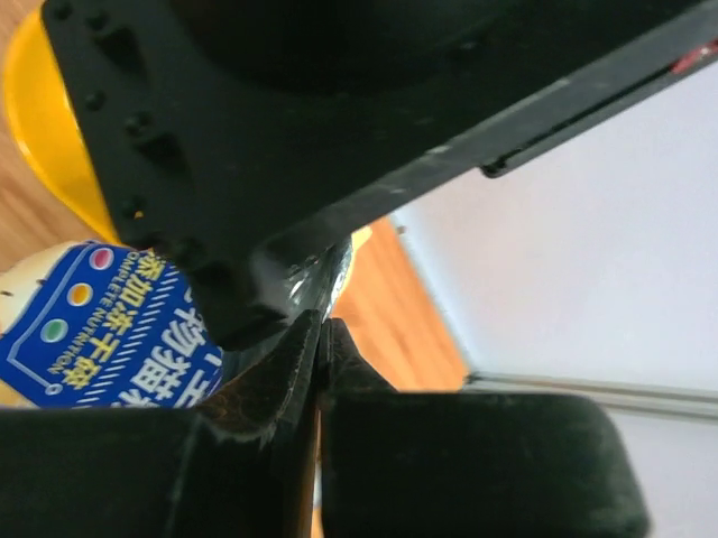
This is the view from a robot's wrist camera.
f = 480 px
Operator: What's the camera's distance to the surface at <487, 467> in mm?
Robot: about 31 mm
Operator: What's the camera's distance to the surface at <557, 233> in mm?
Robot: about 575 mm
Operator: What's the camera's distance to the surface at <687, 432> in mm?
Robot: about 596 mm
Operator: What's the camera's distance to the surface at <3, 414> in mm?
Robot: about 33 mm
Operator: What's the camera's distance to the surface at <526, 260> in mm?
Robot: about 620 mm
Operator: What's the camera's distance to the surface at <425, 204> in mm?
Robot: about 645 mm
